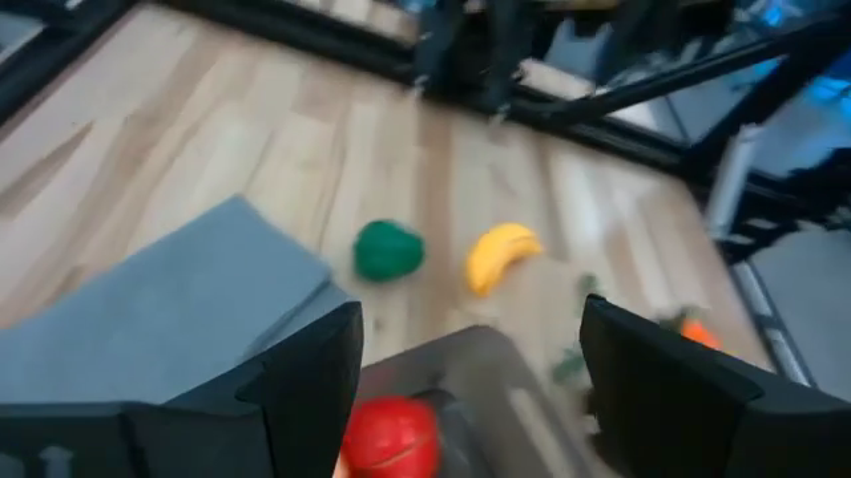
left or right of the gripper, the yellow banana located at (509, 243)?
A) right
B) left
A

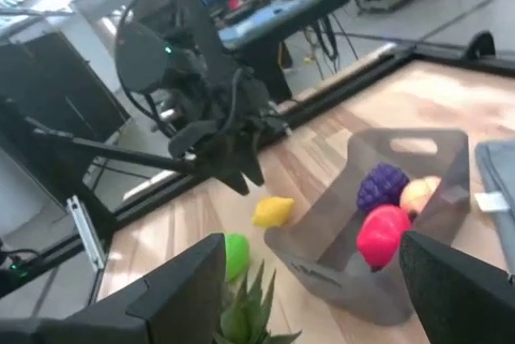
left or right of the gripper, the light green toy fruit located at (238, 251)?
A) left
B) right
A

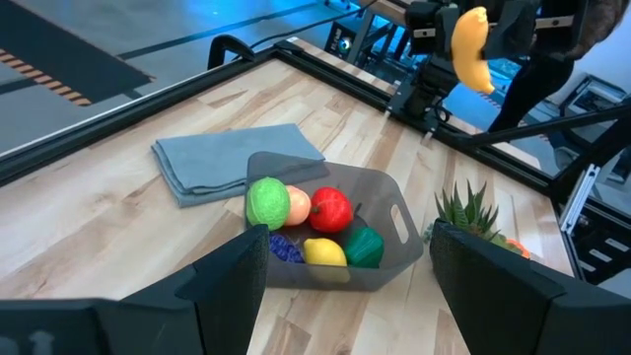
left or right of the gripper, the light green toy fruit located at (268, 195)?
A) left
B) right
A

